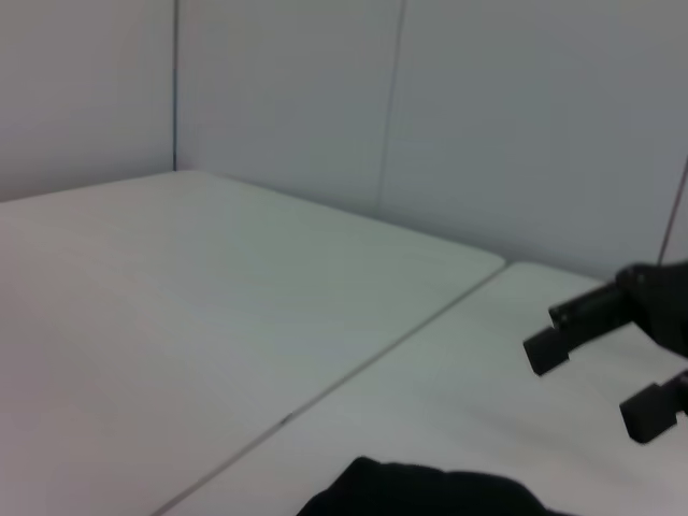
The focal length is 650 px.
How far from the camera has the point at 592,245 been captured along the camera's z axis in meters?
0.810

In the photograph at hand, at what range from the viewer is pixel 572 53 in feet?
2.502

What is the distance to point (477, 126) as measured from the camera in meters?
0.842

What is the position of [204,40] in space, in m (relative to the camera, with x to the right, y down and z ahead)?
(-0.203, -0.342, 1.016)

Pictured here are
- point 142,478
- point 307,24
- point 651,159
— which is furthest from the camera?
point 307,24

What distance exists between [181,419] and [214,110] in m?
0.686

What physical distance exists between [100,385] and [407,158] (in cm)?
54.7

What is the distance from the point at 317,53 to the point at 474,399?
0.590 meters

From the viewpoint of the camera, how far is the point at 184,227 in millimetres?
826

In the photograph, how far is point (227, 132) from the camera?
104.4 cm

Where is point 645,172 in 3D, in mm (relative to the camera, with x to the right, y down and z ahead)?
(354, -102, 759)

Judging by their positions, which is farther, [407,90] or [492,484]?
[407,90]

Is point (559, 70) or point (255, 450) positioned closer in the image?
point (255, 450)

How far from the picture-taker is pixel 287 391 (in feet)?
1.658

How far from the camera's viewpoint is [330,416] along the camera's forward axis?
1.574 ft

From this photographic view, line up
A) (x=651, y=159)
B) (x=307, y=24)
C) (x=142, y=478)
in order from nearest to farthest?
1. (x=142, y=478)
2. (x=651, y=159)
3. (x=307, y=24)

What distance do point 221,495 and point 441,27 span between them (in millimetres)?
647

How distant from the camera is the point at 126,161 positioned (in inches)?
40.23

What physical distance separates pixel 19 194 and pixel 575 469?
0.777 meters

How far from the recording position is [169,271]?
0.699 meters

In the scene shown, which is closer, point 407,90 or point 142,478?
point 142,478

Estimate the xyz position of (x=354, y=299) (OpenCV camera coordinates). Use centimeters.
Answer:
(1.8, 3.9, 67.5)

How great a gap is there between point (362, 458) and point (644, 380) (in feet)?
0.943
